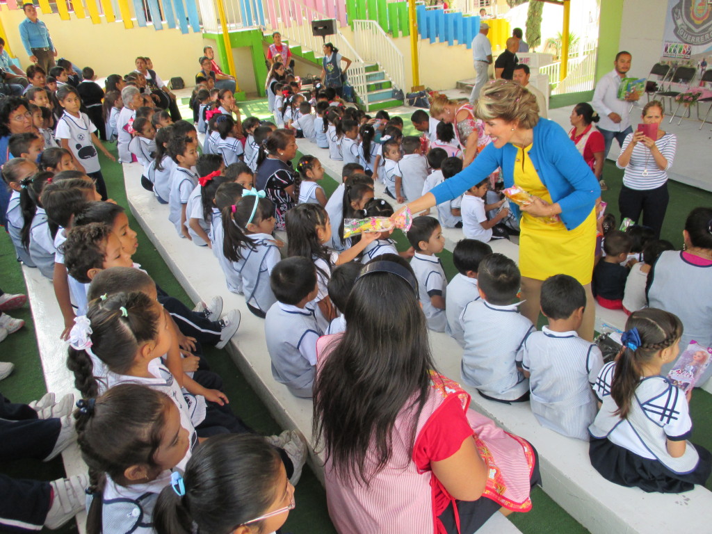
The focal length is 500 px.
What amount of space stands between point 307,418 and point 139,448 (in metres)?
1.05

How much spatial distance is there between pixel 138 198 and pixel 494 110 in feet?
15.2

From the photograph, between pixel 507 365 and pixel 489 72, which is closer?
pixel 507 365

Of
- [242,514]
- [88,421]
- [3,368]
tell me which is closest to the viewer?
[242,514]

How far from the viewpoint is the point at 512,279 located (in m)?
2.16

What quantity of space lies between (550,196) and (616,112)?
3.28m

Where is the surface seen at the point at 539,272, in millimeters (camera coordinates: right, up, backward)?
(939, -27, -2562)

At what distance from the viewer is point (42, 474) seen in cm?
236

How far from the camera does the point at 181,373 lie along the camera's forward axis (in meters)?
2.24

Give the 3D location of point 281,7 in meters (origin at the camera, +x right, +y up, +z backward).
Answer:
(-1.80, 6.32, -12.17)

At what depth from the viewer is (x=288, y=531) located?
6.73 feet

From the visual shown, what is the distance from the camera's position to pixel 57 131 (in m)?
4.91

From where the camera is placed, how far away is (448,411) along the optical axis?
1.34 meters

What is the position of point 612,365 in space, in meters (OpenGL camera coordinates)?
(0.95, -0.36, -1.85)

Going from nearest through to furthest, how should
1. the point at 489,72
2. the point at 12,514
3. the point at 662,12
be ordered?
the point at 12,514, the point at 662,12, the point at 489,72

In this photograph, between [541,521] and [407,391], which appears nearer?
[407,391]

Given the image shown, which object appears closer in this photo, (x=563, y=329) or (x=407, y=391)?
(x=407, y=391)

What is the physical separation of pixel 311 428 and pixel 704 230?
2.10m

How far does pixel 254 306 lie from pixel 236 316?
154 millimetres

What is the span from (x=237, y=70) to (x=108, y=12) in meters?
3.17

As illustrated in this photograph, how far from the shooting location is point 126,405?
1431mm

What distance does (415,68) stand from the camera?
10594 mm

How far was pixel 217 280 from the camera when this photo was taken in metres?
3.78
